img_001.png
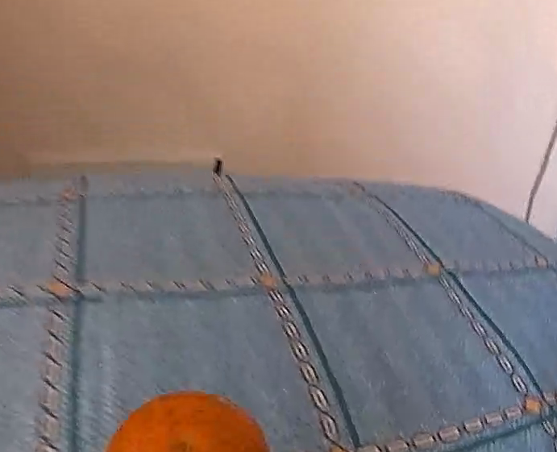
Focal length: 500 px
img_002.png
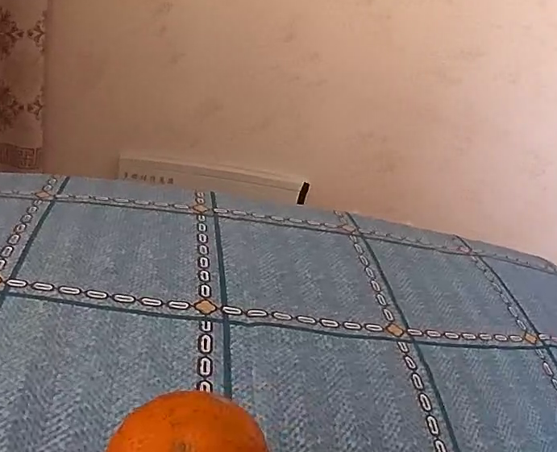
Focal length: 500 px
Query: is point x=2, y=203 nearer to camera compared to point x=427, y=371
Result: No.
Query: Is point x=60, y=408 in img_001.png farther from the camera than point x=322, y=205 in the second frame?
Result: No.
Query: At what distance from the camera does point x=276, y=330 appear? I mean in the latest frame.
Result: 28.3 centimeters.
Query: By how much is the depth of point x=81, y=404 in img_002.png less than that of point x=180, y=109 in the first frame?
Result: 81.7 centimeters.
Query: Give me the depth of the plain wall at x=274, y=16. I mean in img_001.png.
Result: 96.9 centimeters.
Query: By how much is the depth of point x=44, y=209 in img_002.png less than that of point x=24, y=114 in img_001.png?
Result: 58.5 centimeters.
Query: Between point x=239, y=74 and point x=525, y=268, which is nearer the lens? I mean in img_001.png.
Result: Point x=525, y=268.
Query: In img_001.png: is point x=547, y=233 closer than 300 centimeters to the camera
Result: Yes.
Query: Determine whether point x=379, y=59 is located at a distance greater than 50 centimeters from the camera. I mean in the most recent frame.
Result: Yes.
